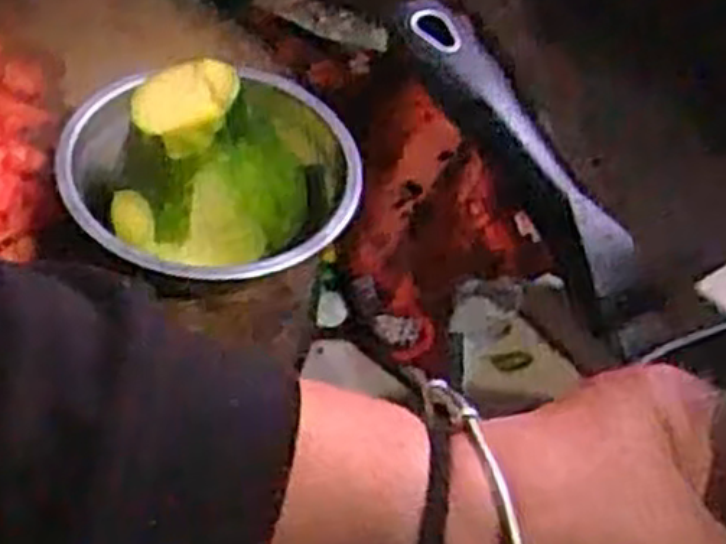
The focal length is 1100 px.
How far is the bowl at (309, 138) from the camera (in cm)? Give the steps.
Edge pixels: (52, 173), (362, 173)
Actual size ≈ 17.2 cm
Size in pixels = 362 − 52 = 310 px
Distance from the camera = focal length × actual size / size in pixels = 1100 × 17.2 / 310 = 61.0 cm
